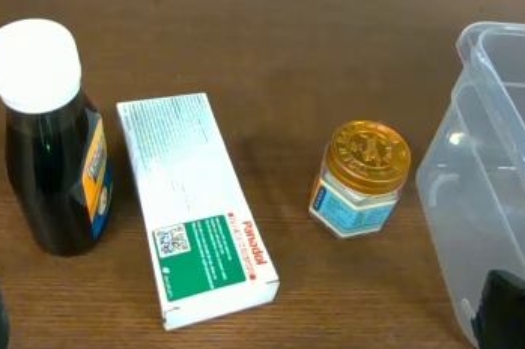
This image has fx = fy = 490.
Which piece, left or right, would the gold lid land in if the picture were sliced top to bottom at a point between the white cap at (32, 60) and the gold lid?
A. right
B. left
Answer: A
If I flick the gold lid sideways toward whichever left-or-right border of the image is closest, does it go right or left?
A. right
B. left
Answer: A
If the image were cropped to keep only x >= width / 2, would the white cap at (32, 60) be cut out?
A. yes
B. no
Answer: A
